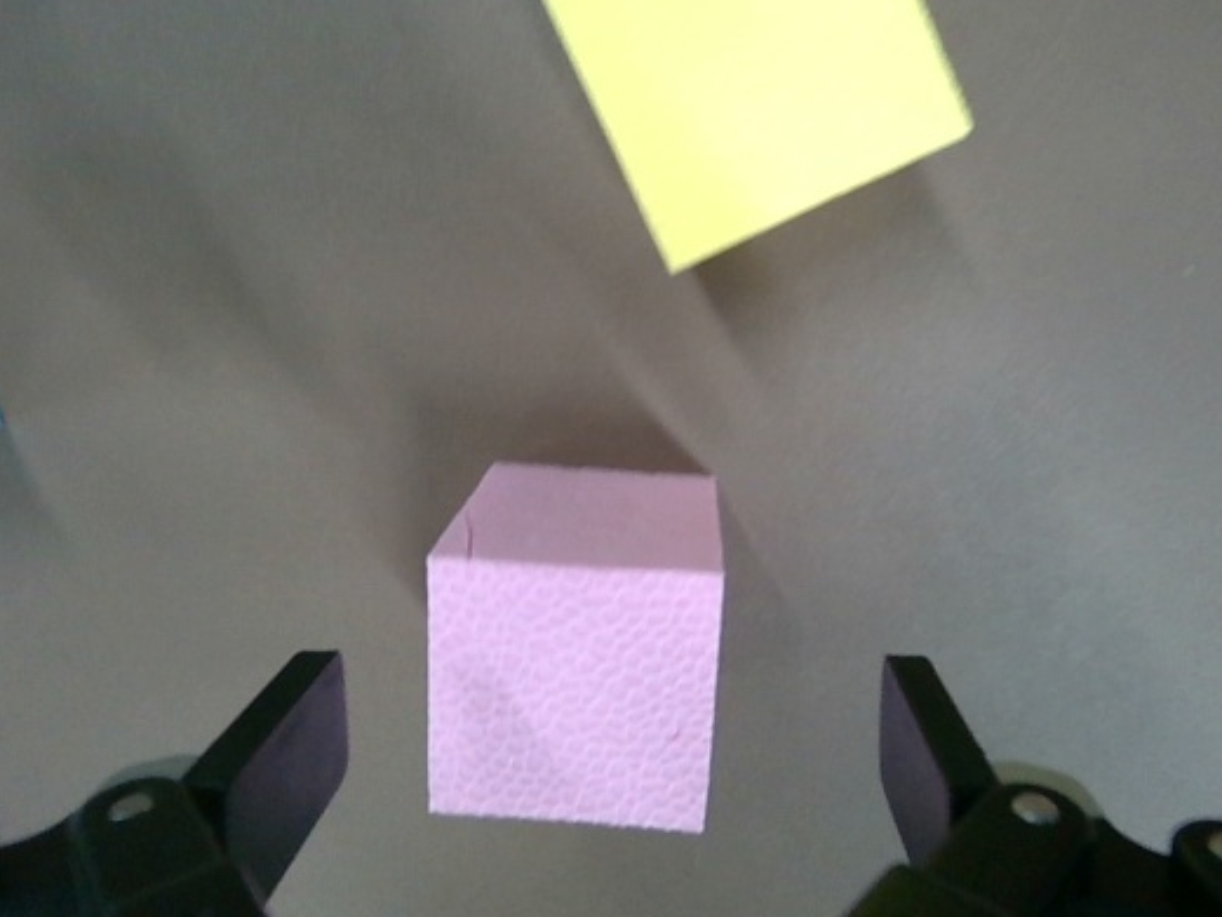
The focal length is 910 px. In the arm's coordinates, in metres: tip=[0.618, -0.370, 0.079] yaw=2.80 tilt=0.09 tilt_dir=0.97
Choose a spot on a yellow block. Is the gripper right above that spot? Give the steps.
Yellow block: pixel (750, 29)
Spot straight below the gripper: (622, 649)
Gap right in the image ~ 0.027 m
Gap up in the image ~ 0.120 m
Image right, in the arm's axes = (cos(yaw), sin(yaw)) = (cos(2.80), sin(2.80)) = (-0.942, 0.335)
Image up, in the arm's axes = (-sin(yaw), cos(yaw)) = (-0.335, -0.942)
Move = gap right * image right + gap up * image up = 0.027 * (-0.942, 0.335) + 0.120 * (-0.335, -0.942) = (-0.066, -0.104) m
Target = tip + move = (0.618, -0.370) + (-0.066, -0.104) = (0.552, -0.474) m
Distance to move = sqrt((-0.066)**2 + (-0.104)**2) = 0.123 m
Lined up (within 0.02 m)? 0.123 >= 0.02, so no
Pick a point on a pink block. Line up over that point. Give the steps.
Pink block: pixel (574, 680)
Spot straight below the gripper: (622, 649)
Gap right in the image ~ -0.009 m
Gap up in the image ~ -0.007 m
Image right, in the arm's axes = (cos(yaw), sin(yaw)) = (cos(2.80), sin(2.80)) = (-0.942, 0.335)
Image up, in the arm's axes = (-sin(yaw), cos(yaw)) = (-0.335, -0.942)
Move = gap right * image right + gap up * image up = -0.009 * (-0.942, 0.335) + (-0.007) * (-0.335, -0.942) = (0.011, 0.004) m
Target = tip + move = (0.618, -0.370) + (0.011, 0.004) = (0.629, -0.366) m
Distance to move = sqrt(0.011**2 + 0.004**2) = 0.012 m
Already lined up (within 0.02 m)? 0.012 < 0.02, so yes
